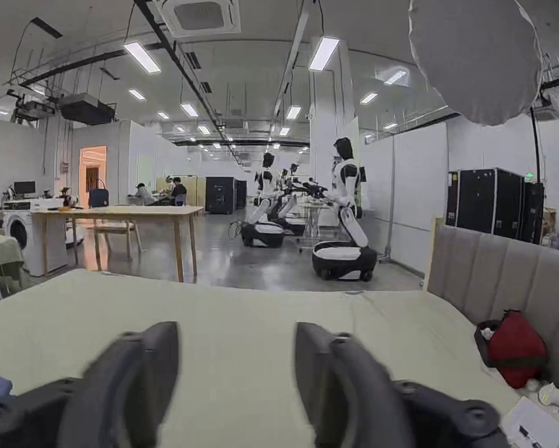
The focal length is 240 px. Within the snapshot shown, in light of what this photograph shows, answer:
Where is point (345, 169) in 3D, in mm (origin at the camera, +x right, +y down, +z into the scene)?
(688, -555, 2448)

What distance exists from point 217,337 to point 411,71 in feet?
28.337

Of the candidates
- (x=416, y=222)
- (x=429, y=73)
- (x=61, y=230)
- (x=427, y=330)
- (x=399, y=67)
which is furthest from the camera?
(x=399, y=67)

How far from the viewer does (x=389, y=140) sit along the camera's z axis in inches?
128.55

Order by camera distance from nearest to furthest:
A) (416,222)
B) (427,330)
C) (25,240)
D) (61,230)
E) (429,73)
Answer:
1. (427,330)
2. (429,73)
3. (25,240)
4. (61,230)
5. (416,222)

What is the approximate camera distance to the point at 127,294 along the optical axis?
909mm

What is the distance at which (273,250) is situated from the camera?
3.880 metres

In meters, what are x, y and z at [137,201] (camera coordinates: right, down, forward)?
(-4.012, -0.659, 6.105)

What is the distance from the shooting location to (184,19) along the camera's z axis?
229.6cm

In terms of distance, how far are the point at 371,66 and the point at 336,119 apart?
2.486 meters

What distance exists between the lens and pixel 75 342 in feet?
1.649

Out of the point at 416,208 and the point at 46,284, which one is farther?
the point at 416,208

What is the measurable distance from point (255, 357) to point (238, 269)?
2.361m

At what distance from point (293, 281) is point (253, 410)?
7.160 ft

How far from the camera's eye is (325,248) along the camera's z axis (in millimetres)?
2733

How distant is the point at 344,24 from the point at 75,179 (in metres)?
8.743

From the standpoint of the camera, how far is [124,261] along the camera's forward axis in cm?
286.5

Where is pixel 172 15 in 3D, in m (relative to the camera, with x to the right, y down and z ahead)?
(-1.233, -2.719, 2.177)

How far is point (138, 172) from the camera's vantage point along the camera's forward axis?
6495mm

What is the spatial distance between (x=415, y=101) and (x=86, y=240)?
10430 millimetres

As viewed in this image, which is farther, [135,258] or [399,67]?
[399,67]

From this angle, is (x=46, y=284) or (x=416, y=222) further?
(x=416, y=222)

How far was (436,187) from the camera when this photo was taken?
7.928ft
